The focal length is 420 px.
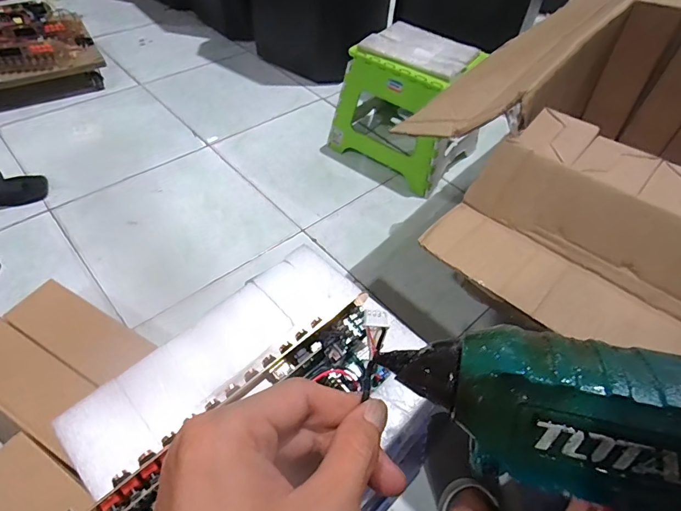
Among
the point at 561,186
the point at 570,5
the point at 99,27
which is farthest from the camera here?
the point at 99,27

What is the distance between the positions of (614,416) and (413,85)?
84.9cm

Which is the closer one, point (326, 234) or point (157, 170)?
point (326, 234)

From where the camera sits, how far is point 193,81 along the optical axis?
1.28 m

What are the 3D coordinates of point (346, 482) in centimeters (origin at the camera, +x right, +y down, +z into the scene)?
(0.2, 8.0, 14.8)

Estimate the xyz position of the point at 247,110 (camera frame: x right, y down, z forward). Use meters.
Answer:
(-0.267, -0.419, 1.204)

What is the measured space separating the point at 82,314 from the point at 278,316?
442mm

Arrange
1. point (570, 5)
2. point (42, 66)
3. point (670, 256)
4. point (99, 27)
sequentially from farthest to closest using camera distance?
point (99, 27)
point (42, 66)
point (570, 5)
point (670, 256)

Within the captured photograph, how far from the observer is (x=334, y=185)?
1022 millimetres

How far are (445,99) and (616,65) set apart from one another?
35.9 cm

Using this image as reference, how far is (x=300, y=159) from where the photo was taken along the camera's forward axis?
108.1cm

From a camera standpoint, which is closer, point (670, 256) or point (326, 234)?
point (670, 256)

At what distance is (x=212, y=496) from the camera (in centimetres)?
12.9

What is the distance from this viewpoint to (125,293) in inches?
31.16

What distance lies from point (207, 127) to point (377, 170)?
479mm

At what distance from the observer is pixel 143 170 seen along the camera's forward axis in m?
1.02

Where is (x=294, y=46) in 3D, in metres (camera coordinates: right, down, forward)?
(-0.146, -0.655, 1.308)

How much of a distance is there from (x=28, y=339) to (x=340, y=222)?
60.3 centimetres

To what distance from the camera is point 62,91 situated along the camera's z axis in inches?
45.48

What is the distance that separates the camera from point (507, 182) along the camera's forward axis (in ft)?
1.64

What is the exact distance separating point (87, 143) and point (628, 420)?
125.5 cm

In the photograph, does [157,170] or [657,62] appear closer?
[657,62]

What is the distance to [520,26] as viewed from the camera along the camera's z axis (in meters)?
1.06
